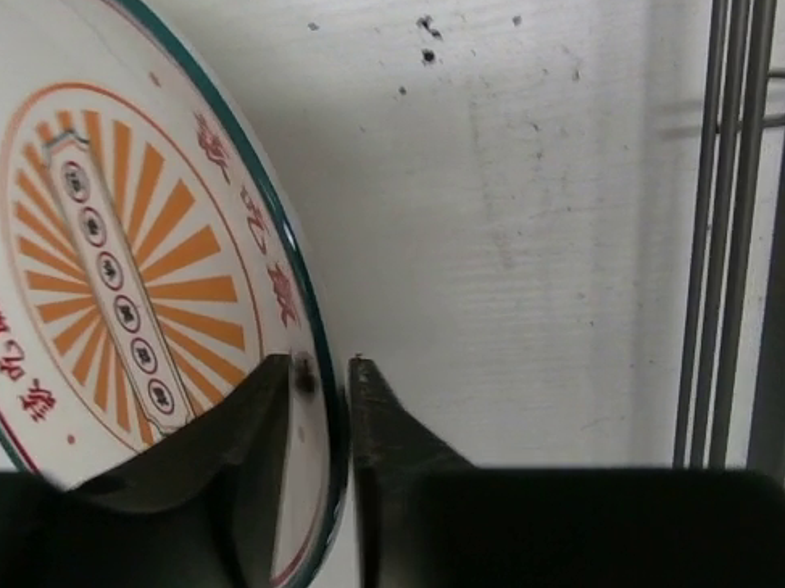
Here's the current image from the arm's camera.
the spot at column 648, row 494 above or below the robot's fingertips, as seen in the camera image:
below
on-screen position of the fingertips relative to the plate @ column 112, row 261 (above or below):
below
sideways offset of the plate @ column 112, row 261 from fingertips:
left 0.064m
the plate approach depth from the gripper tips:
0.049m
